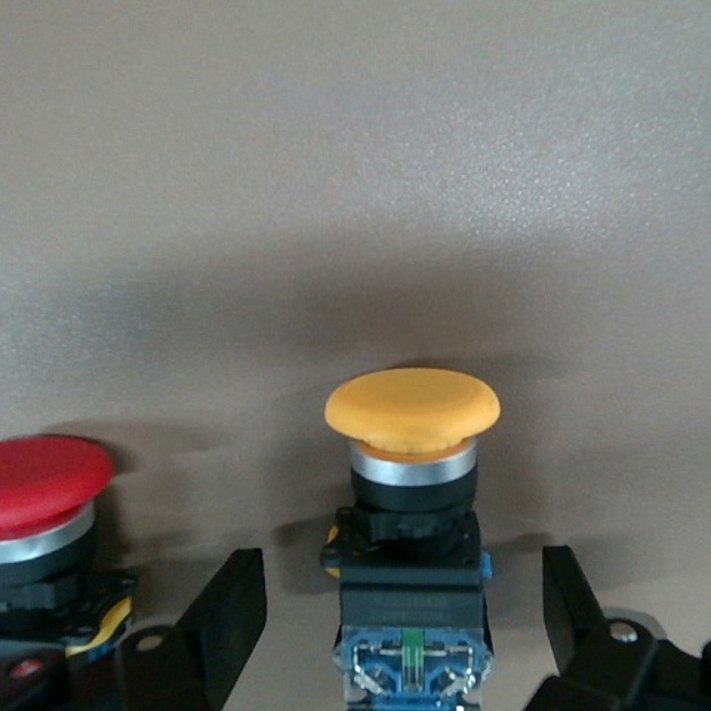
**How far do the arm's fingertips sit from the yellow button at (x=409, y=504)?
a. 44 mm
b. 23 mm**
a. 44 mm

